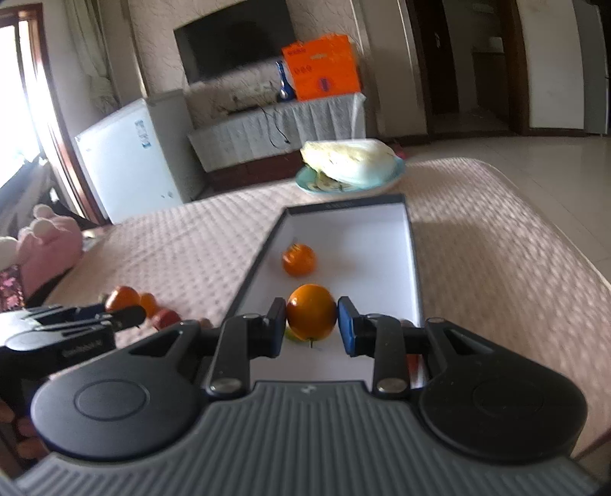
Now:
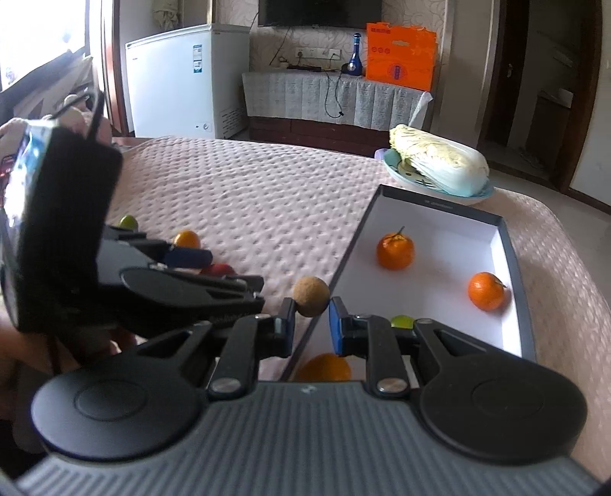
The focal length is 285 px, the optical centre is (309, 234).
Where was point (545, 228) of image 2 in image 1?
[474, 182]
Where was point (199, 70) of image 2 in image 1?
[148, 143]
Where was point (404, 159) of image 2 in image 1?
[319, 172]
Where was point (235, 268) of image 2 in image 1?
[182, 311]
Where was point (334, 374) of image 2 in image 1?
hidden
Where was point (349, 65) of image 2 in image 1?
[282, 93]
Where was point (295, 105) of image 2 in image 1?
[244, 148]
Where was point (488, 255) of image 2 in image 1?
[401, 232]
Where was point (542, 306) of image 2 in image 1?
[466, 261]
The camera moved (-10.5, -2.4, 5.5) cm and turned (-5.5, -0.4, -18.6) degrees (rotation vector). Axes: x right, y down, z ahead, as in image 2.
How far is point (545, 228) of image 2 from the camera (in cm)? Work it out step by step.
In image 1: (474, 182)
Lens distortion: too large to triangulate
Estimated depth ≈ 37.7 cm
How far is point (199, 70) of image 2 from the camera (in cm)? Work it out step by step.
In image 1: (148, 143)
Lens distortion: too large to triangulate
Estimated depth ≈ 150.8 cm
